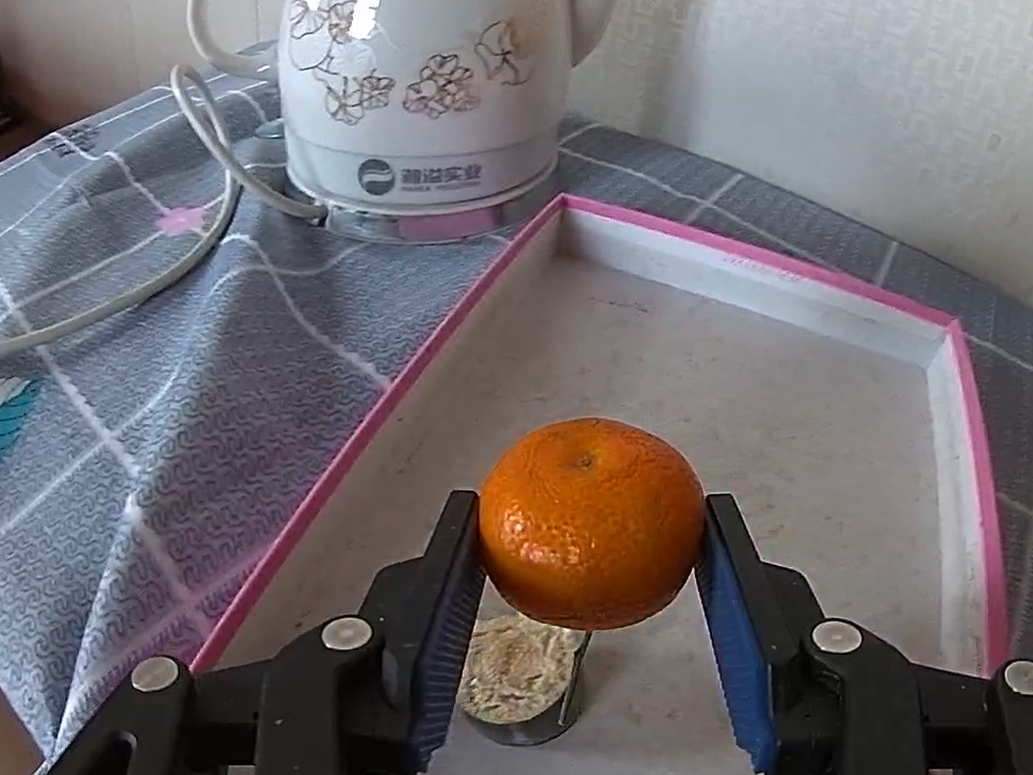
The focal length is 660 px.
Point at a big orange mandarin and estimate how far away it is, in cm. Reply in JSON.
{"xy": [591, 510], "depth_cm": 9.9}
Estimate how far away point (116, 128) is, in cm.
37.2
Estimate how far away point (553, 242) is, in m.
0.290
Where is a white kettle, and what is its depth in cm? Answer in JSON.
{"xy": [436, 23], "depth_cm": 24.3}
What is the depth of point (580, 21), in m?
0.296
